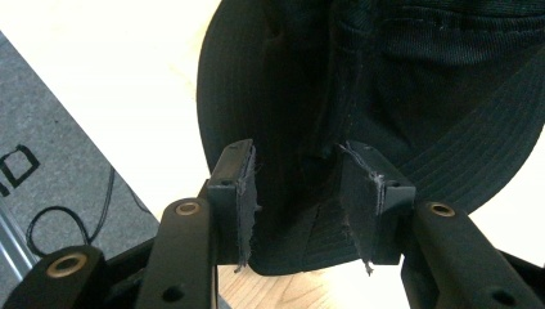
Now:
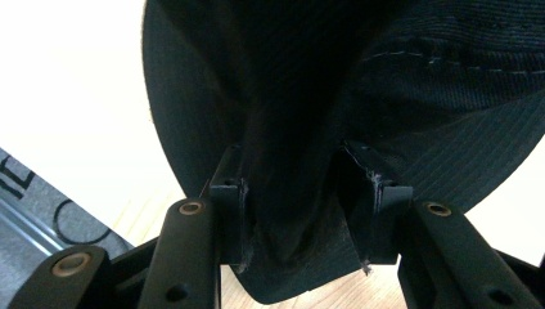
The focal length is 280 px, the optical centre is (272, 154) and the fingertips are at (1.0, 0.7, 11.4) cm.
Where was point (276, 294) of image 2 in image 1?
[275, 267]
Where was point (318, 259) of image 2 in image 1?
[315, 239]
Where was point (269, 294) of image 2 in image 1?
[268, 265]
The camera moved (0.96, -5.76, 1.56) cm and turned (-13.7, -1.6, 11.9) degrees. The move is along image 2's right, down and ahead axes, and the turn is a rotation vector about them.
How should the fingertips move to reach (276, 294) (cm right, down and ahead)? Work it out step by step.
Match in image 1: (275, 267)
Lens distortion: small
Corrected for the turn = (275, 267) rotated by (13.7, 1.6, -11.9) degrees = (298, 192)
Parallax in y = 192 − 294 = -102 px
Pixels from centre = 192 − 154 = 38 px
Depth = (focal length × move down − pixels from centre × move ahead) ÷ parallax = (280 × (-5.76) − 38 × 1.56) ÷ (-102) = (-1612.8 − 59.28) ÷ (-102) = -1672.08 ÷ (-102) = 16.4 cm
Right of the camera = (x − centre x) × depth ÷ focal length = (276 − 272) × 16.4 ÷ 280 = 0.2 cm
Down from the camera = (y − centre y) × depth ÷ focal length = (294 − 154) × 16.4 ÷ 280 = 8.2 cm
Offset = (right, down, depth) − fingertips = (0.2, 8.2, 16.4) − (1.0, 0.7, 11.4) = (-0.8, 7.5, 5.0) cm
Between the fingers? no
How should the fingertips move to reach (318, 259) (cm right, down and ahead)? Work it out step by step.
Match in image 1: (315, 239)
Lens distortion: small
Corrected for the turn = (315, 239) rotated by (13.7, 1.6, -11.9) degrees = (331, 159)
Parallax in y = 159 − 259 = -100 px
Pixels from centre = 159 − 154 = 5 px
Depth = (focal length × move down − pixels from centre × move ahead) ÷ parallax = (280 × (-5.76) − 5 × 1.56) ÷ (-100) = (-1612.8 − 7.8) ÷ (-100) = -1620.6 ÷ (-100) = 16.2 cm
Right of the camera = (x − centre x) × depth ÷ focal length = (318 − 272) × 16.2 ÷ 280 = 2.7 cm
Down from the camera = (y − centre y) × depth ÷ focal length = (259 − 154) × 16.2 ÷ 280 = 6.1 cm
Offset = (right, down, depth) − fingertips = (2.7, 6.1, 16.2) − (1.0, 0.7, 11.4) = (1.7, 5.4, 4.8) cm
Between the fingers? no
